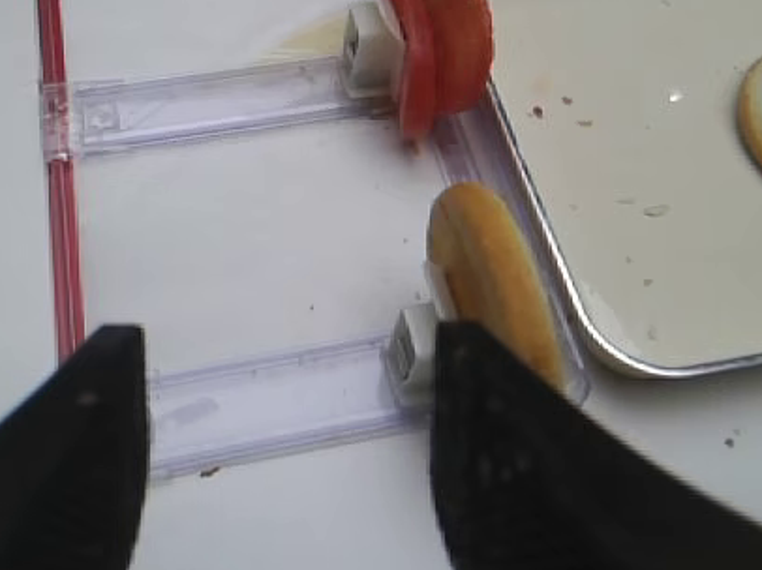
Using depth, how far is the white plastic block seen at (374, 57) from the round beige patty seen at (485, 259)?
14.0 cm.
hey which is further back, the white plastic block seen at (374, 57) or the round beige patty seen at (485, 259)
The white plastic block.
